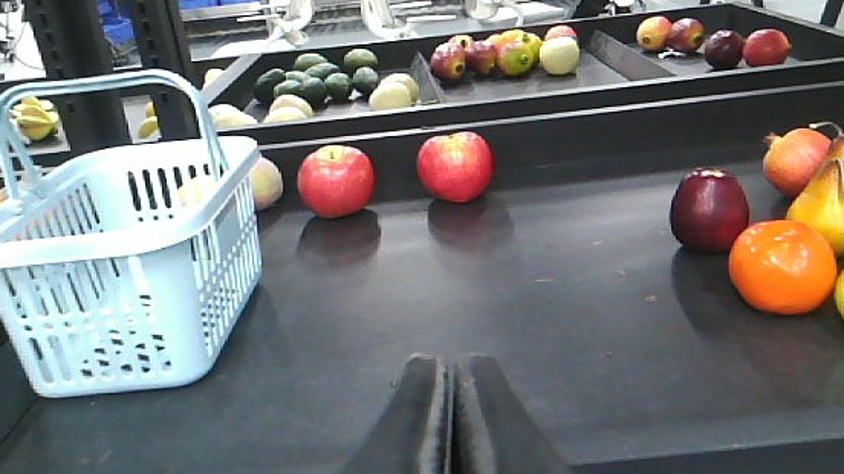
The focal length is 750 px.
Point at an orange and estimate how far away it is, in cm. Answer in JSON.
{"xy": [780, 260], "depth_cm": 62.8}
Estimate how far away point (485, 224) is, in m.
0.913
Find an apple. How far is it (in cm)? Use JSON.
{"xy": [335, 178], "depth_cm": 94.0}
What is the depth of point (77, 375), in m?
0.630
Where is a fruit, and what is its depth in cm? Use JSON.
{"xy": [708, 207], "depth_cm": 73.8}
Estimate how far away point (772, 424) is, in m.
0.424
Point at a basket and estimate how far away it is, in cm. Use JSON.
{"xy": [118, 260], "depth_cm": 57.8}
